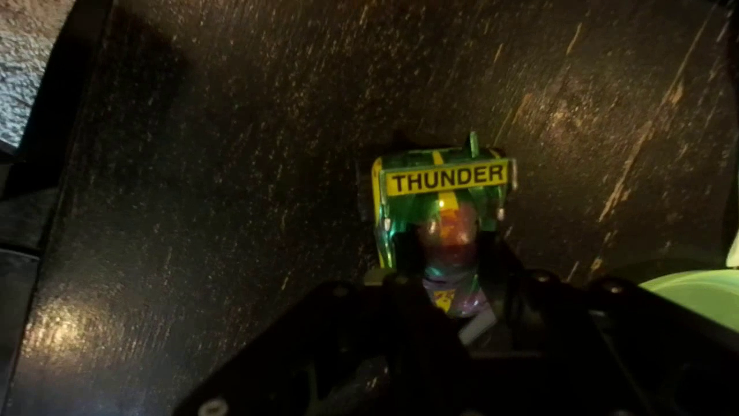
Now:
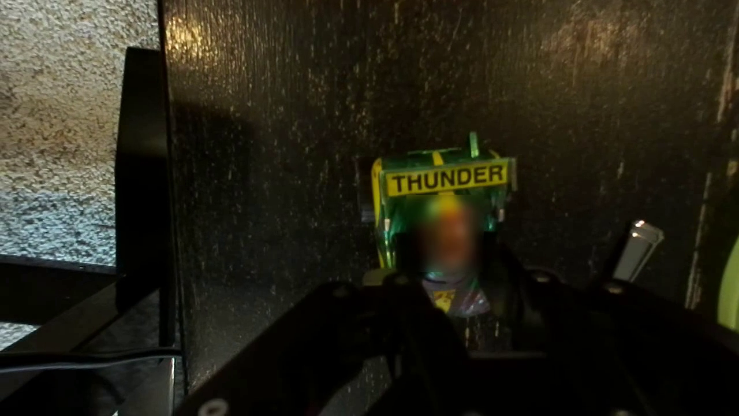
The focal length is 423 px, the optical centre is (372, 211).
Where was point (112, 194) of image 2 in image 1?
[42, 72]
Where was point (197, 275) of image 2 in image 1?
[82, 186]
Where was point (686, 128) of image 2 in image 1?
[573, 216]
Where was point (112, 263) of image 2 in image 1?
[16, 144]
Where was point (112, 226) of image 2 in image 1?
[30, 106]
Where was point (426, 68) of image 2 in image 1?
[373, 76]
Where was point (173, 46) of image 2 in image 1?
out of view
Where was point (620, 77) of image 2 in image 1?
[535, 151]
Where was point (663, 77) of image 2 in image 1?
[569, 165]
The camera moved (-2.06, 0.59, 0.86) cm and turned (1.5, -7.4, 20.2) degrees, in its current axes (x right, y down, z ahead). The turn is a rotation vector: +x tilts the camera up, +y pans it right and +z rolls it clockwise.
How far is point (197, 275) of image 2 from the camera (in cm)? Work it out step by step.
Match in image 1: (82, 186)
Lens distortion: small
With the camera's turn undone = (82, 186) rotated by (-1.5, 7.4, -20.2) degrees = (165, 284)
Shift in x = 165 - 197 = -32 px
Pixels from centre = 165 - 372 = -207 px
Depth = (focal length · move right - pixels from centre · move ahead) / shift = (423 · (-2.06) - (-207) · 0.86) / (-32) = (-871.38 - (-178.02)) / (-32) = -693.36 / (-32) = 21.7 cm
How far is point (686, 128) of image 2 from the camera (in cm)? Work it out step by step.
Match in image 1: (573, 216)
Lens distortion: small
With the camera's turn undone = (573, 216) rotated by (-1.5, 7.4, -20.2) degrees = (633, 143)
Shift in x = 633 - 686 = -53 px
Pixels from centre = 633 - 372 = 261 px
Depth = (focal length · move right - pixels from centre · move ahead) / shift = (423 · (-2.06) - 261 · 0.86) / (-53) = (-871.38 - 224.46) / (-53) = -1095.84 / (-53) = 20.7 cm
